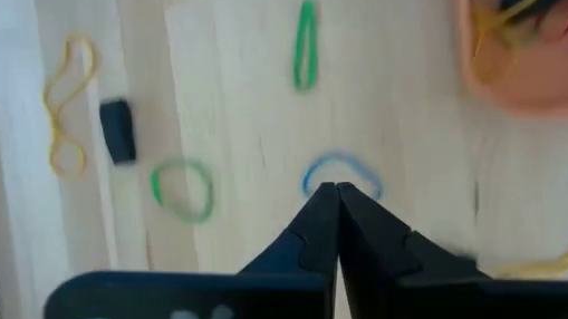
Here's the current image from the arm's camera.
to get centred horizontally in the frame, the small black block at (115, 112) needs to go right.
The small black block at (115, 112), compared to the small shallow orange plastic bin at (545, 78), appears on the left side in the image.
